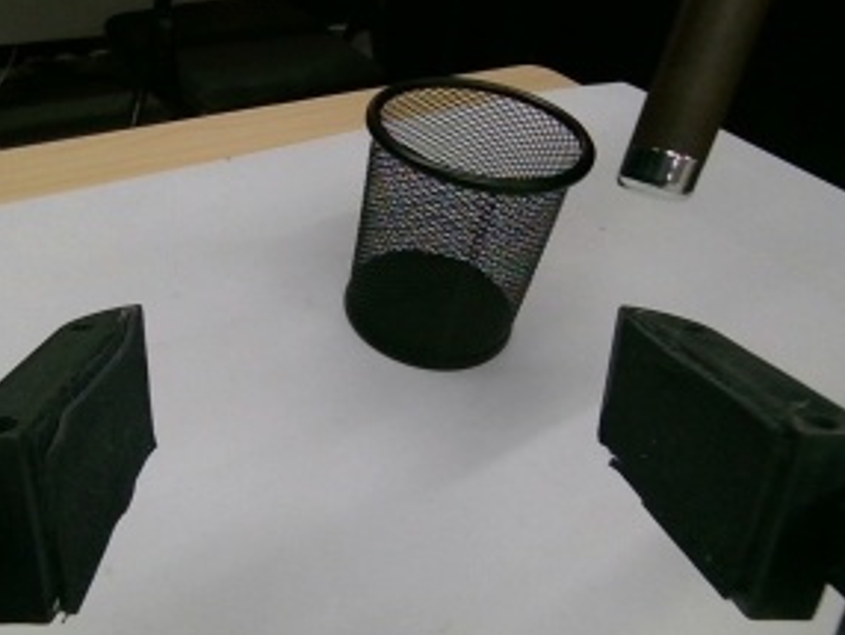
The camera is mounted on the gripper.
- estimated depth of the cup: 30.0 centimeters.
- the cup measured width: 7.5 centimeters.
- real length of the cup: 12.6 centimeters.
